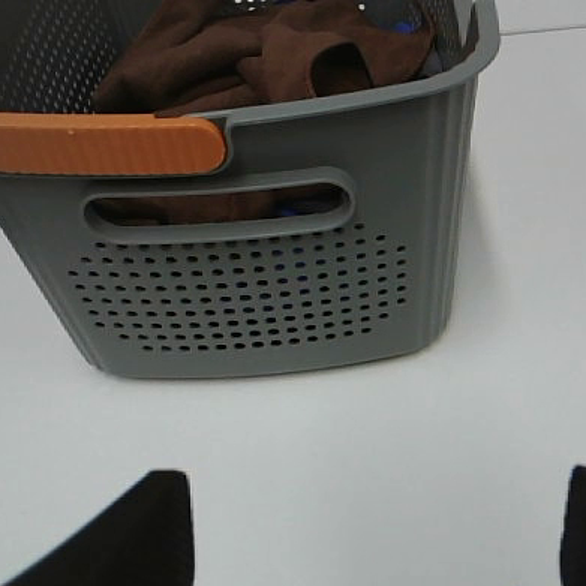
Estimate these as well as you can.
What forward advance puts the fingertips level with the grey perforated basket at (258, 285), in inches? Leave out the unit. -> 10.3
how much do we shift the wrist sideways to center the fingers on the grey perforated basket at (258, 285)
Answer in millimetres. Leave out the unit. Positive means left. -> 56
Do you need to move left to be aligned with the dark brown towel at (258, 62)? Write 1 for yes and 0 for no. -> 1
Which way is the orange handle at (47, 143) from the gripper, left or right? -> left
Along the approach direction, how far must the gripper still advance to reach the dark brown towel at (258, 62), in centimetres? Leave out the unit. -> 34.4
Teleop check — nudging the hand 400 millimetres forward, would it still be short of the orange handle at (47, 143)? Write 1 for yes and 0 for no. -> 0
